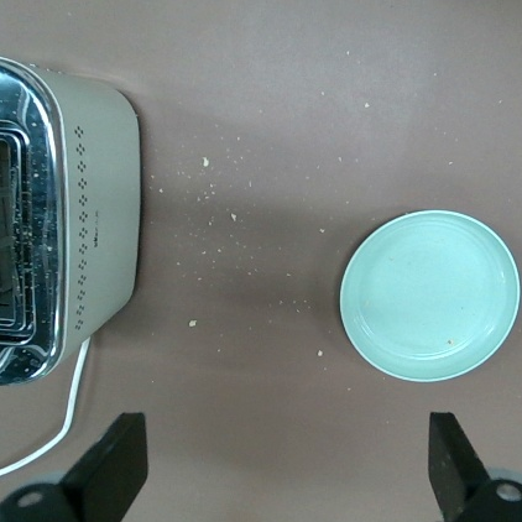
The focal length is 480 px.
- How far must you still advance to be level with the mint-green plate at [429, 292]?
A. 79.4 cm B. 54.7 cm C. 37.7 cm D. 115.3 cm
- C
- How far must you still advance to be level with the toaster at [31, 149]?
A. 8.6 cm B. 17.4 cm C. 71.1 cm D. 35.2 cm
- B
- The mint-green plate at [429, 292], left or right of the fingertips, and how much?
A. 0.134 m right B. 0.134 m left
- A
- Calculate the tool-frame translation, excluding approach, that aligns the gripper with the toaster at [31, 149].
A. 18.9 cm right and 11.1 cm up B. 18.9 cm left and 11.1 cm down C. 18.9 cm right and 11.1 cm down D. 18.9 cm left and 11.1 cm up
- D
